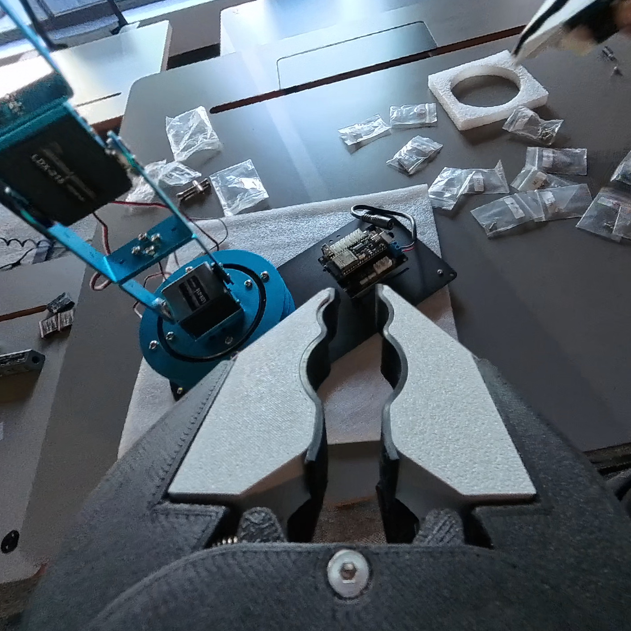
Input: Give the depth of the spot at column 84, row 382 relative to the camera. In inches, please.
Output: The range from the camera to the spot at column 84, row 382 is 15.8 in.
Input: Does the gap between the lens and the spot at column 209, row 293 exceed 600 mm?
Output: no
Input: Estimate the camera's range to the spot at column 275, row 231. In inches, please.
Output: The camera is separated from the spot at column 275, row 231 by 17.0 in.
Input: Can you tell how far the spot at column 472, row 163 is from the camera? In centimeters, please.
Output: Relative to the camera, the spot at column 472, row 163 sits at a depth of 41.5 cm.
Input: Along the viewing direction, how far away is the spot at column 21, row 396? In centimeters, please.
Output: In this image, the depth of the spot at column 21, row 396 is roughly 87.3 cm.
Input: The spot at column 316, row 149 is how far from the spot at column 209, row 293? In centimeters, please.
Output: The spot at column 316, row 149 lies at a distance from the spot at column 209, row 293 of about 31.9 cm.
